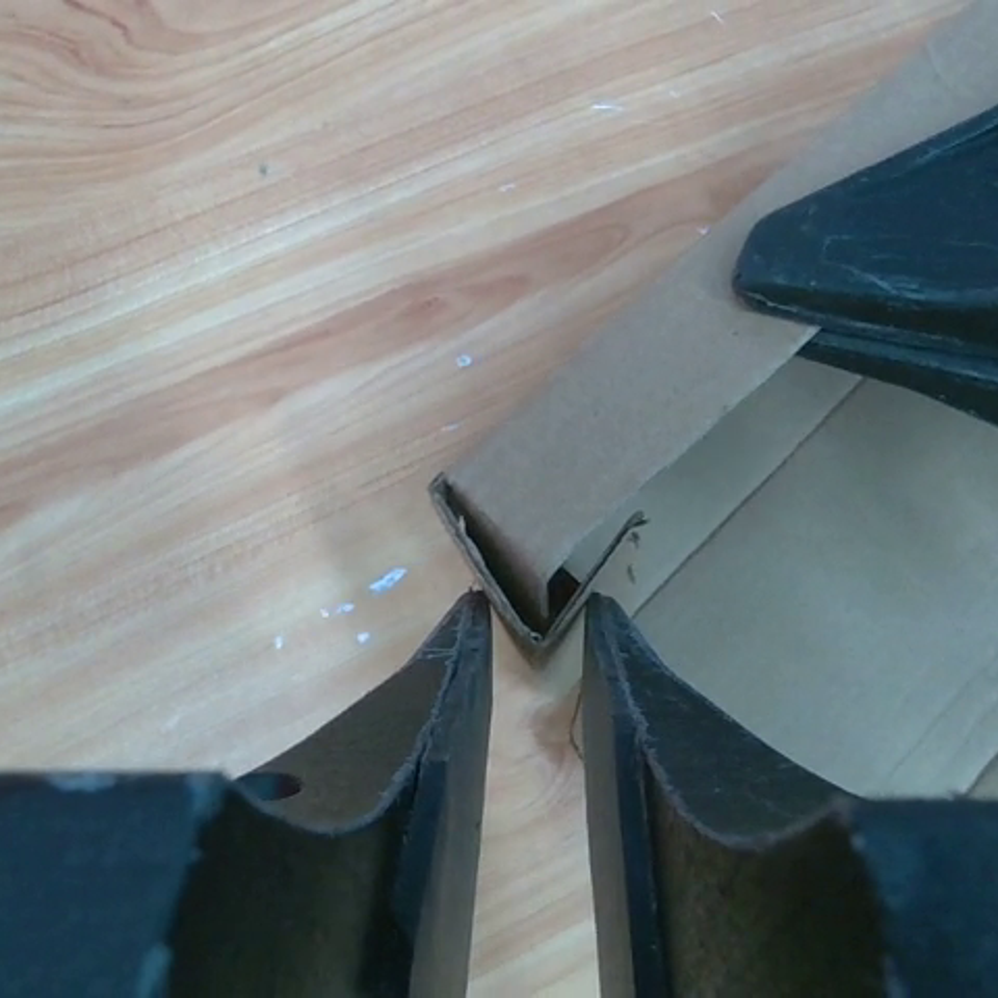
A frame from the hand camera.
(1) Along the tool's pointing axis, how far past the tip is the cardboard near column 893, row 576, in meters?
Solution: It's 0.041 m.
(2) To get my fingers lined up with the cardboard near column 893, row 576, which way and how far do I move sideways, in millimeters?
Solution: Should be 84 mm right.
